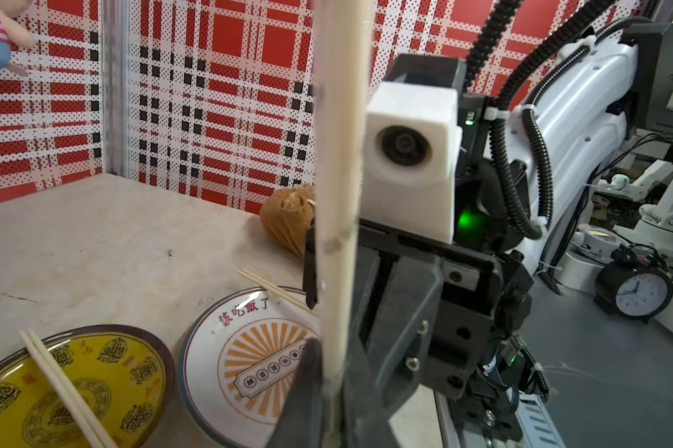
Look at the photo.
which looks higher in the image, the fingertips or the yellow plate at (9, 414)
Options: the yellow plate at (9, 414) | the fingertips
the fingertips
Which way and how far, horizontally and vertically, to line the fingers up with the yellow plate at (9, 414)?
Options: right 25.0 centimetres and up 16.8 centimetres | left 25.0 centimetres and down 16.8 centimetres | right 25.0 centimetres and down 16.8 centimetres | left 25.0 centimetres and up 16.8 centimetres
left 25.0 centimetres and down 16.8 centimetres
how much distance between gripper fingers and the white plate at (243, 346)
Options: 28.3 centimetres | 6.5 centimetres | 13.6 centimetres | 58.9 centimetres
28.3 centimetres
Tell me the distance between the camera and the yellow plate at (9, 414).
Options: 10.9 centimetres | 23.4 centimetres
23.4 centimetres
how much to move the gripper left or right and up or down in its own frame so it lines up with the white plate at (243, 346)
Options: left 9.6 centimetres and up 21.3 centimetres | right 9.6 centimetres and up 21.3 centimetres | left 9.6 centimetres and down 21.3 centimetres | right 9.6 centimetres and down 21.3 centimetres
left 9.6 centimetres and down 21.3 centimetres
